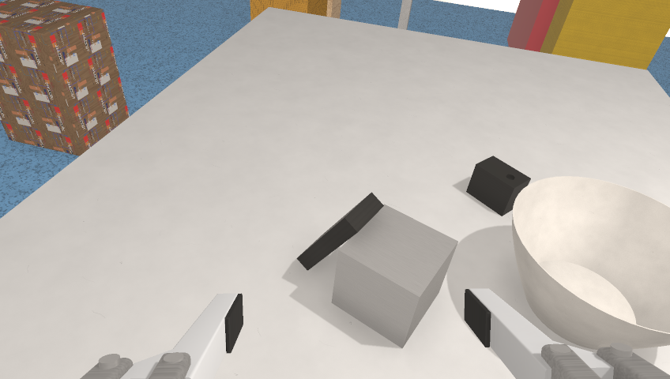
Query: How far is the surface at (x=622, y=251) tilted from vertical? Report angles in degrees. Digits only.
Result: 27
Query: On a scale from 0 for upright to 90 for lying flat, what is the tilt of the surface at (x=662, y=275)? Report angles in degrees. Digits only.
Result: 27
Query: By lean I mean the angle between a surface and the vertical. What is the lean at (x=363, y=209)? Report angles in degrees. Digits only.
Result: 61
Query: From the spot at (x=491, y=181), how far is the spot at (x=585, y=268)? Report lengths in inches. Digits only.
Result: 7
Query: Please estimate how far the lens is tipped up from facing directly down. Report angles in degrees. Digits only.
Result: 51
